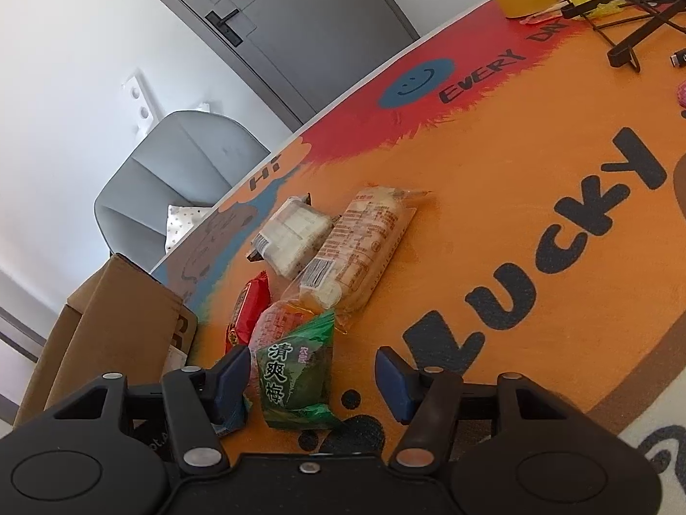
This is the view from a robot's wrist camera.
- Can I get the width of the glossy green packet at (295, 367) (m)?
- 0.033m
- Tell me the distance from the viewpoint to the glossy green packet at (295, 367). Use m.
- 0.153m
